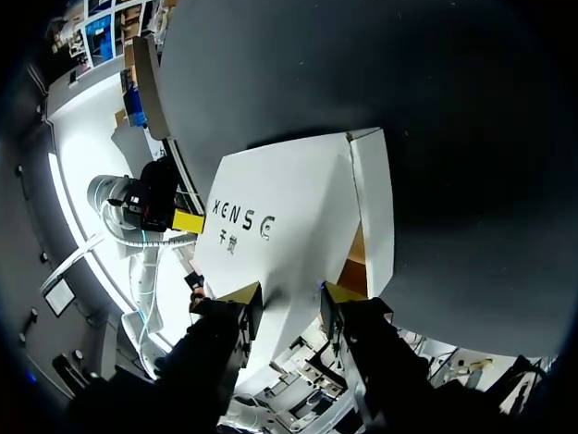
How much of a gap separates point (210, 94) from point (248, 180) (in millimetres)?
219

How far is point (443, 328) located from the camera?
0.450 feet

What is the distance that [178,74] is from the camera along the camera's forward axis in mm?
322

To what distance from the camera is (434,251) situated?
0.123 meters

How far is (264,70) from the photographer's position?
158mm

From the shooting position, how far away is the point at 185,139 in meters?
0.479

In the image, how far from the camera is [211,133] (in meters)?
0.324

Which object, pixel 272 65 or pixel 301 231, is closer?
pixel 301 231

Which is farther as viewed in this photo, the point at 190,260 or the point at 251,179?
the point at 190,260

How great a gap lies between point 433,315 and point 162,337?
4325 mm

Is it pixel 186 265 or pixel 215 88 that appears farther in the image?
pixel 186 265

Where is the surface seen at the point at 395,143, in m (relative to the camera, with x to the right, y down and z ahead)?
(0.072, -0.050, 0.112)

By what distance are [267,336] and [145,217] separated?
0.232 meters

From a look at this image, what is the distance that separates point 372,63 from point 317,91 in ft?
0.178

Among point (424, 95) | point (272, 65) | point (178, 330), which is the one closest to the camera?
point (424, 95)

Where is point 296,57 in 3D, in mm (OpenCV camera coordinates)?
(5, -136, 126)

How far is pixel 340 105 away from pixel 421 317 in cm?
22.8

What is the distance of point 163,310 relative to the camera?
281.5cm

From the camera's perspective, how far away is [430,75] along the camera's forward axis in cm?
6.8

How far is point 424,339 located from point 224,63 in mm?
1387

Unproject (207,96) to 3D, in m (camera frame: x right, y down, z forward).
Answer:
(-0.142, -0.207, 0.268)

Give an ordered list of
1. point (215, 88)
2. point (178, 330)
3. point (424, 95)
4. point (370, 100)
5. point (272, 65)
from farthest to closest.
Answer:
point (178, 330)
point (215, 88)
point (272, 65)
point (370, 100)
point (424, 95)

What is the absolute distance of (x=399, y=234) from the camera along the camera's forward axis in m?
0.145
